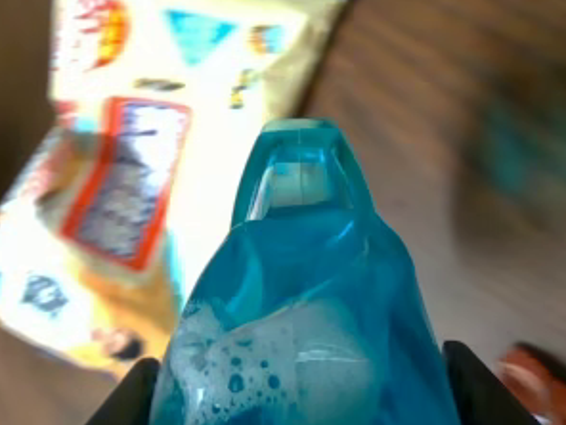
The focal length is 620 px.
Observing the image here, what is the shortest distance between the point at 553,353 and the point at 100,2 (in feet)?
0.756

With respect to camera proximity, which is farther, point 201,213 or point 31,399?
point 31,399

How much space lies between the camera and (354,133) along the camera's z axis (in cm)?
27.1

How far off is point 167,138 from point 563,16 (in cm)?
17.3

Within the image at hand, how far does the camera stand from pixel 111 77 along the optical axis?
265 mm

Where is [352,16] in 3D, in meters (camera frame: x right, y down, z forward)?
(0.031, -0.088, 0.273)

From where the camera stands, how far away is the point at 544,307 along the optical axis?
233 mm

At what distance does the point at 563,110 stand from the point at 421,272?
0.084m

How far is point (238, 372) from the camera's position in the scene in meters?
0.074

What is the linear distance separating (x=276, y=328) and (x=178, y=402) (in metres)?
0.014

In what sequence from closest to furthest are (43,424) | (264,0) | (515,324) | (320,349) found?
(320,349) < (515,324) < (264,0) < (43,424)

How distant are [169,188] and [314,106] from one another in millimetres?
77

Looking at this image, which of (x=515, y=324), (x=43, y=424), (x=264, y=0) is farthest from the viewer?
(x=43, y=424)

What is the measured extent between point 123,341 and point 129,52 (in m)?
0.126

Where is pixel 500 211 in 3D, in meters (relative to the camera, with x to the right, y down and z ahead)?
(0.085, -0.001, 0.241)

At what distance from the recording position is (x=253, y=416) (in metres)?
0.071

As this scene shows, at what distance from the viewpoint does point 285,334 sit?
0.077m

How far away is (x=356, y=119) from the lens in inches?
10.65

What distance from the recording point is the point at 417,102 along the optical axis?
0.846 ft

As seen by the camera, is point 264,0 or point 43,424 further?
point 43,424

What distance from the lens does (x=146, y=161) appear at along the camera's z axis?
28.8 cm

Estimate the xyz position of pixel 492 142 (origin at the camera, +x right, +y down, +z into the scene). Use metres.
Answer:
(0.083, -0.028, 0.243)
